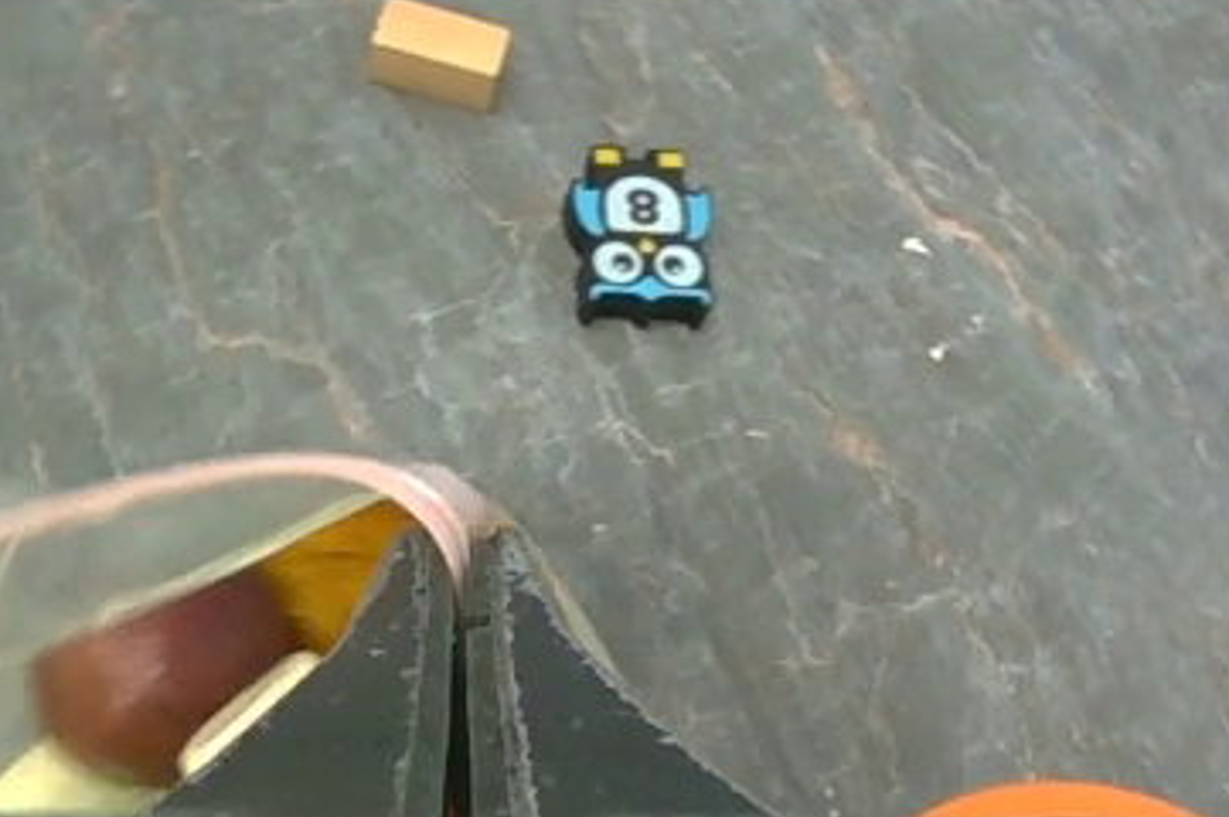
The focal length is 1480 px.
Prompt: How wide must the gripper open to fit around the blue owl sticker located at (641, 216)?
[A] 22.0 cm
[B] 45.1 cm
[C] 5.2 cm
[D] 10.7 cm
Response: [C] 5.2 cm

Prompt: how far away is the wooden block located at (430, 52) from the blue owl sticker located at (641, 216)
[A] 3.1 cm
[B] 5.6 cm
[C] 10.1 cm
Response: [C] 10.1 cm

